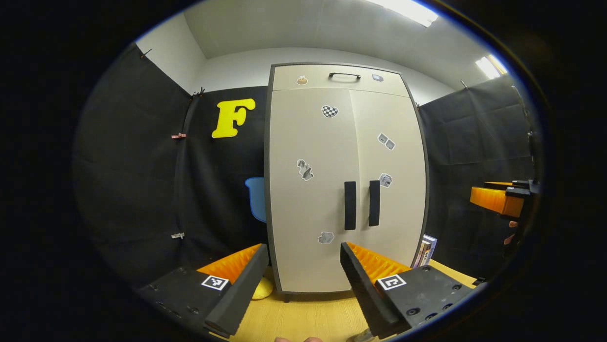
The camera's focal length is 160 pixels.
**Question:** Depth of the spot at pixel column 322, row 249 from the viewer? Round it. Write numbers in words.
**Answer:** sixteen inches

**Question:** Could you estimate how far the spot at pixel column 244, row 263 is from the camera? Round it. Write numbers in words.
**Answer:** four inches

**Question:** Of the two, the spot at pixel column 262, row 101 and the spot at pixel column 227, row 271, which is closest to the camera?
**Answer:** the spot at pixel column 227, row 271

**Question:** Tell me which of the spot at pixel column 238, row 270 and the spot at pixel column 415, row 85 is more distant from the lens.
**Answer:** the spot at pixel column 415, row 85

